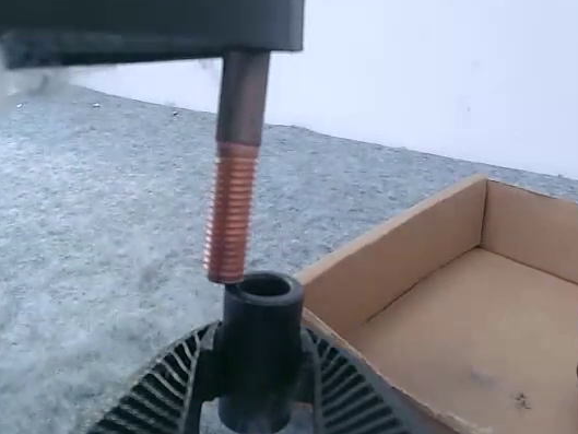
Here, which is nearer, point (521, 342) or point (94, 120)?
point (521, 342)

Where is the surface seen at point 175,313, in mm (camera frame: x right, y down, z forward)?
(-52, 44, 225)

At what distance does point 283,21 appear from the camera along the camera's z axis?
3.35 inches

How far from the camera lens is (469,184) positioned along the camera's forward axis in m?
0.245

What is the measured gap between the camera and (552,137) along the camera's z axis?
1.175 ft

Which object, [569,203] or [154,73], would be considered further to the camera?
[154,73]

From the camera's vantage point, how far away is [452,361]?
194 mm

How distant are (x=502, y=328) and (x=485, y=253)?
2.36 inches

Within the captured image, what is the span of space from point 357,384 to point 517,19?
33.2 centimetres

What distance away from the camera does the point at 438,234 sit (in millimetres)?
236

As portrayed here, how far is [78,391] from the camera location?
0.603 ft

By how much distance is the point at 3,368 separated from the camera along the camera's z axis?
193mm

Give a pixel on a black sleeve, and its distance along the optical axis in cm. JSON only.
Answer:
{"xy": [259, 305], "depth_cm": 10.6}

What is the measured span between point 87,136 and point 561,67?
0.386 metres

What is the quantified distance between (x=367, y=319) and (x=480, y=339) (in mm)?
47

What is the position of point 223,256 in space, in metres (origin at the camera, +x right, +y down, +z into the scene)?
(-0.014, 0.008, 0.105)

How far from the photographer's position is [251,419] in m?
0.114

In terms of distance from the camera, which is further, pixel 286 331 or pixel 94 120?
pixel 94 120
